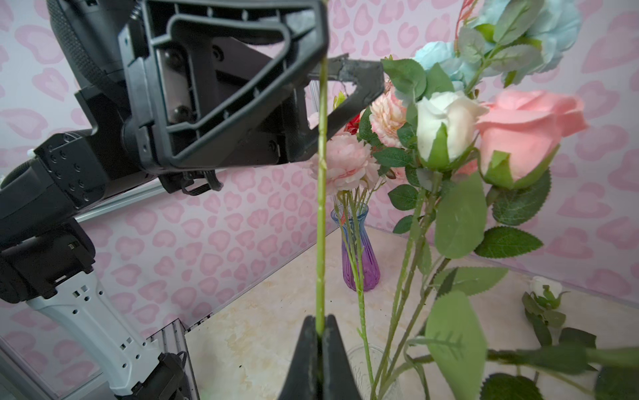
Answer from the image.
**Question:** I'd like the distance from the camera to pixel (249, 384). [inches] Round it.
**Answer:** About 19 in.

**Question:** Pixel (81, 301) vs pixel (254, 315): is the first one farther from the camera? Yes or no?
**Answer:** no

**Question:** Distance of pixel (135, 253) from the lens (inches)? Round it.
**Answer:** 25 in, roughly.

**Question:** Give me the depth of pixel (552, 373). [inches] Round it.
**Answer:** About 4 in.

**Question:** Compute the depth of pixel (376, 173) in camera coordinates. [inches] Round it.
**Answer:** I'd estimate 9 in.

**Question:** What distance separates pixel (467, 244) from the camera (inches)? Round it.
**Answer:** It's about 7 in away.

